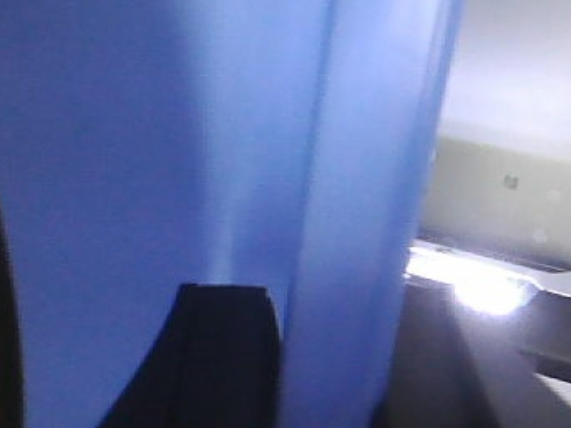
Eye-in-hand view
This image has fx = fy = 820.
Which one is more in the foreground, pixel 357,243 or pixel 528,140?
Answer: Pixel 357,243.
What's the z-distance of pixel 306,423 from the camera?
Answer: About 10.5 centimeters.
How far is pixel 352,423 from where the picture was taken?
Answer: About 10.3 centimeters.
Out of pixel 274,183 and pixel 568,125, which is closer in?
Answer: Pixel 274,183.
